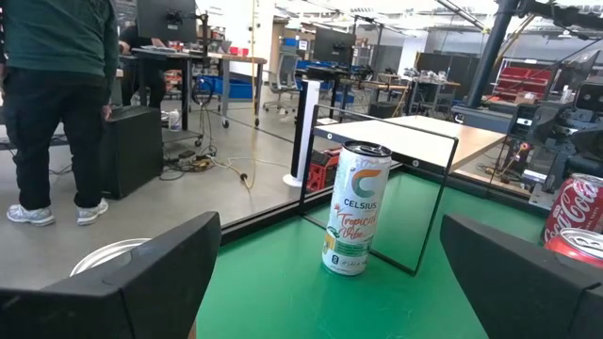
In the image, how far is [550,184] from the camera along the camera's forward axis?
0.625 meters

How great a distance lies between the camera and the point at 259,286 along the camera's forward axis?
1.105 ft

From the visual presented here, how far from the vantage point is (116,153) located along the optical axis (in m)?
1.880

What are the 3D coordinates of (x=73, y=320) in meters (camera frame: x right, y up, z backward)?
(-0.036, -0.023, -0.046)

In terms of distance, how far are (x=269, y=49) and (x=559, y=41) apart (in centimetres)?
333.1

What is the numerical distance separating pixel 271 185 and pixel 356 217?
7.196 feet

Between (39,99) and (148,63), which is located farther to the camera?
(148,63)

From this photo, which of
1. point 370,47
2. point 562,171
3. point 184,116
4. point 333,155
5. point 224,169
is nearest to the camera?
point 562,171

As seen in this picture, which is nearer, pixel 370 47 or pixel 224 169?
pixel 224 169

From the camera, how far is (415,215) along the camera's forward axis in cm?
54.6

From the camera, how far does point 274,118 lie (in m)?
4.613

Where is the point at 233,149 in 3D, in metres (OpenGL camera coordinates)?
(-0.740, 0.241, -3.180)

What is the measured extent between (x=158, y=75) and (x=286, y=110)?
230.6 centimetres

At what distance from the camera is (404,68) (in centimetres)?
396.1

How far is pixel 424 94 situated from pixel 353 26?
3.992ft

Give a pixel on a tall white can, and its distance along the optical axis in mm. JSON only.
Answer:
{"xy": [353, 207], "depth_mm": 333}

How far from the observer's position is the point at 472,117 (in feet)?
2.242

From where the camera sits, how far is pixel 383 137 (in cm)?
43.6
